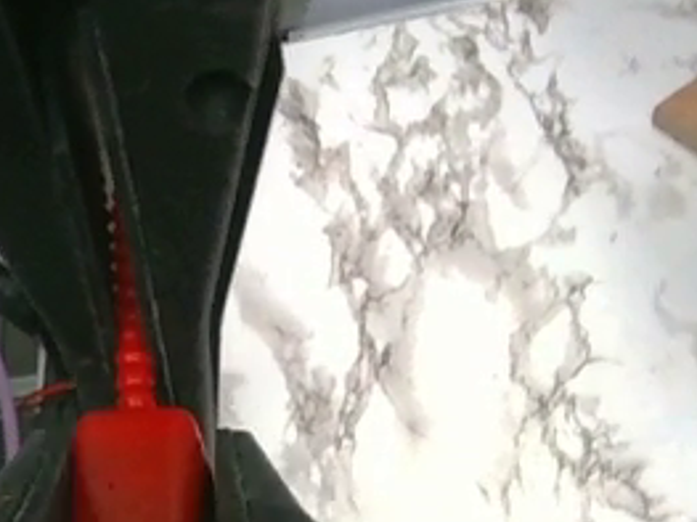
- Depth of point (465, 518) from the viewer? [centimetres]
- I'd say 55.0 centimetres.
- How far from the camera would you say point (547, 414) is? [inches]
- About 22.7 inches.
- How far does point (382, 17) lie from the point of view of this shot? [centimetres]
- Depth: 79.8 centimetres.
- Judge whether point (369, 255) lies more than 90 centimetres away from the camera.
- No.
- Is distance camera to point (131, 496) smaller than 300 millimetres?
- Yes.
